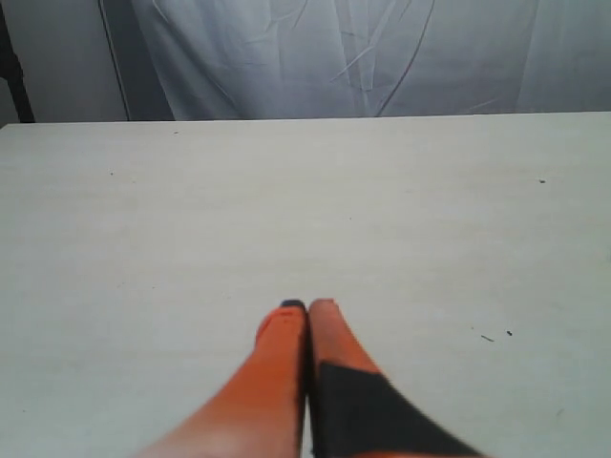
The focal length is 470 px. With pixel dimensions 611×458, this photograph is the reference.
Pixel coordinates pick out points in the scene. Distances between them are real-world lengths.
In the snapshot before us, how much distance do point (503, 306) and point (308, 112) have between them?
575mm

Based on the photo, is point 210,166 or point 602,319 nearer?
point 602,319

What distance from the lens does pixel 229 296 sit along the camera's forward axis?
1.252 feet

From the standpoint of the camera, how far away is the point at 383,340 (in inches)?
13.38

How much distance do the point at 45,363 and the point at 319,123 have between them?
46.6cm

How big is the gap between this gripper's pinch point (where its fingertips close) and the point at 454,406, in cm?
21.7

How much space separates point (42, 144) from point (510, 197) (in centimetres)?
58.9

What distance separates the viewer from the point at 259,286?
0.389 meters

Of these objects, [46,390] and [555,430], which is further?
[46,390]

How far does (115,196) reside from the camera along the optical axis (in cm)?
51.9

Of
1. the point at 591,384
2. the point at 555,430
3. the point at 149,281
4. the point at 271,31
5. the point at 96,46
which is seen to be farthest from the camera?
the point at 96,46

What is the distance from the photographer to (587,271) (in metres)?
0.397

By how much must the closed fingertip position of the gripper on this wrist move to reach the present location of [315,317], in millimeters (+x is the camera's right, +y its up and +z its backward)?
(1, 7, 15)

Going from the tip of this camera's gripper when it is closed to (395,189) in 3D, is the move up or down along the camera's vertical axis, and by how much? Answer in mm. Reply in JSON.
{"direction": "up", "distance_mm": 52}

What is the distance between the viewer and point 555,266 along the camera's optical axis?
0.404m

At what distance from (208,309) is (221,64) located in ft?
1.969

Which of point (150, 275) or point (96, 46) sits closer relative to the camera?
point (150, 275)

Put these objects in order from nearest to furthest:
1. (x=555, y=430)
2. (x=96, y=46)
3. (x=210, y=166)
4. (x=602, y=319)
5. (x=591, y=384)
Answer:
(x=555, y=430) < (x=591, y=384) < (x=602, y=319) < (x=210, y=166) < (x=96, y=46)

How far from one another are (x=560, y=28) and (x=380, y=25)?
280 mm

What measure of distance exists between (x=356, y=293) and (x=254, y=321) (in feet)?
0.279

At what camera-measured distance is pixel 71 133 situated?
2.197 ft

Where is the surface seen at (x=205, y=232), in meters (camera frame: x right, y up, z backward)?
(-0.096, -0.024, -0.457)

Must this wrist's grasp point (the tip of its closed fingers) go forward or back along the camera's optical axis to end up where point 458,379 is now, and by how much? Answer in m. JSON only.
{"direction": "forward", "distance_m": 0.191}

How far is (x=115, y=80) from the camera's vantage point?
3.261ft

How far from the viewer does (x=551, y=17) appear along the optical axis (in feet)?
2.413

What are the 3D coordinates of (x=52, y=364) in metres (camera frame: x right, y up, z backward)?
(-0.175, -0.109, -0.330)

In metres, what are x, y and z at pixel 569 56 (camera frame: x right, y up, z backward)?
(0.431, 0.245, -0.771)
